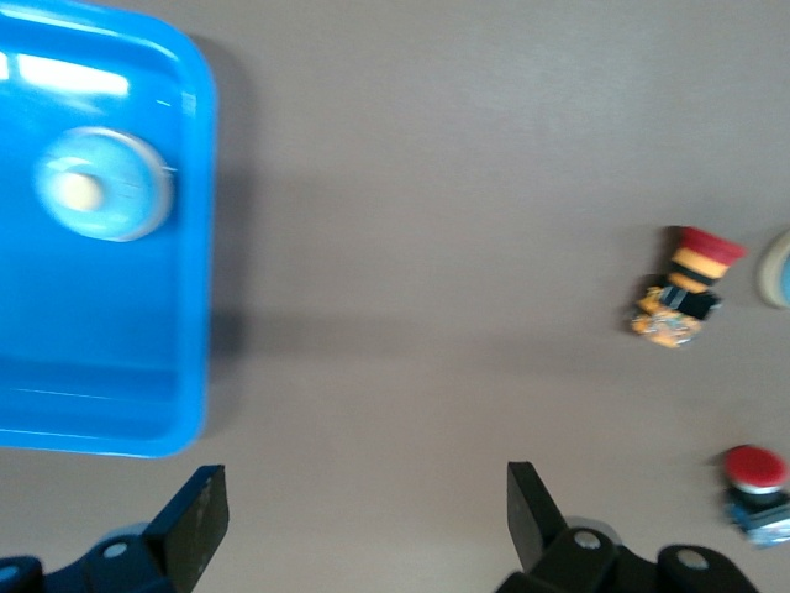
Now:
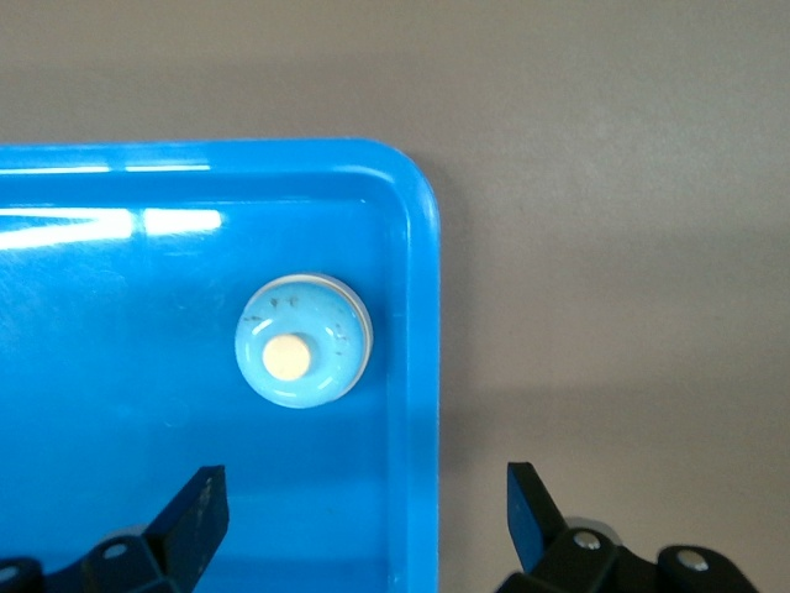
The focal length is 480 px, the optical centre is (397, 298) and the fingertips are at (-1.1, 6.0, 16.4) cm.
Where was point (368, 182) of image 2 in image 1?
[159, 57]
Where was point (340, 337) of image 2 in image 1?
[128, 184]
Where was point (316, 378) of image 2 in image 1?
[107, 214]
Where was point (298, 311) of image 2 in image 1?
[92, 157]
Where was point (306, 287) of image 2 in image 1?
[103, 139]
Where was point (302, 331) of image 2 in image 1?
[94, 173]
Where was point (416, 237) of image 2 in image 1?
[199, 114]
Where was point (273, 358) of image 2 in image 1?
[68, 192]
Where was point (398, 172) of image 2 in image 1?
[182, 52]
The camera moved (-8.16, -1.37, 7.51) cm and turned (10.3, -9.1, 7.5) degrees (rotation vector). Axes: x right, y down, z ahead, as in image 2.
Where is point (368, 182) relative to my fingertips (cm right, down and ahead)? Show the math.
Match in image 1: (159, 57)
Lens distortion: small
With the camera's turn undone = (159, 57) rotated by (-10.3, 9.1, -7.5) degrees = (239, 192)
Disparity in x = 239 - 368 = -129 px
Pixels from centre = 239 - 397 = -158 px
Depth = (focal length × move right - pixels from centre × move ahead) / disparity = (480 × (-8.16) - (-158) × 7.51) / (-129) = (-3916.8 - (-1186.58)) / (-129) = -2730.22 / (-129) = 21.2 cm
Right of the camera = (x - centre x) × depth / focal length = (368 - 397) × 21.2 / 480 = -1.3 cm
Down from the camera = (y - centre y) × depth / focal length = (182 - 298) × 21.2 / 480 = -5.1 cm
Offset = (right, down, depth) - fingertips = (-1.3, -5.1, 21.2) - (-1.1, 6.0, 16.4) = (-0.2, -11.1, 4.8) cm
Between the fingers? no
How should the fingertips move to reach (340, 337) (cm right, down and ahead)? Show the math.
Match in image 1: (128, 184)
Lens distortion: small
With the camera's turn undone = (128, 184) rotated by (-10.3, 9.1, -7.5) degrees = (219, 305)
Disparity in x = 219 - 340 = -121 px
Pixels from centre = 219 - 397 = -178 px
Depth = (focal length × move right - pixels from centre × move ahead) / disparity = (480 × (-8.16) - (-178) × 7.51) / (-121) = (-3916.8 - (-1336.78)) / (-121) = -2580.02 / (-121) = 21.3 cm
Right of the camera = (x - centre x) × depth / focal length = (340 - 397) × 21.3 / 480 = -2.5 cm
Down from the camera = (y - centre y) × depth / focal length = (337 - 298) × 21.3 / 480 = 1.7 cm
Offset = (right, down, depth) - fingertips = (-2.5, 1.7, 21.3) - (-1.1, 6.0, 16.4) = (-1.4, -4.3, 4.9) cm
Between the fingers? no
